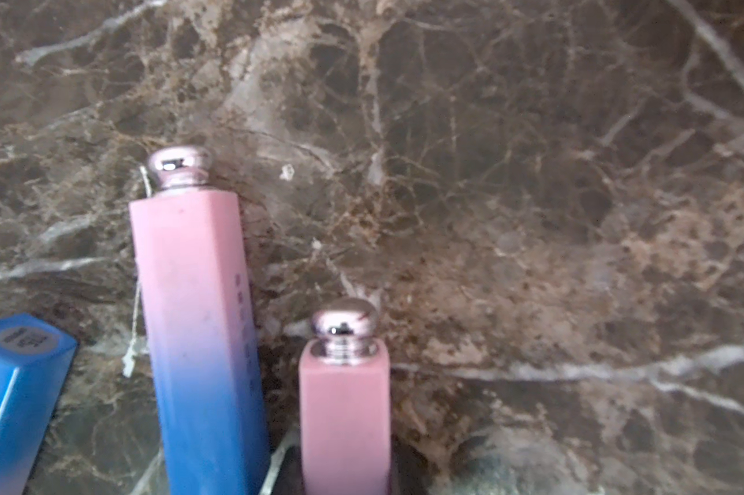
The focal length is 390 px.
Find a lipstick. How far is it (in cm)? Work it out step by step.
Location: (344, 426)
Edges: (300, 430), (390, 428)
Apparent size = sqrt((390 - 300)^2 + (430 - 428)^2) = 90 px
True size: about 1.9 cm
Distance from the camera = focal length * true size / apparent size = 390 * 1.9 / 90 = 8.2 cm
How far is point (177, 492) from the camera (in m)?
0.09
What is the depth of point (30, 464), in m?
0.11
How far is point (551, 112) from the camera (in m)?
0.10
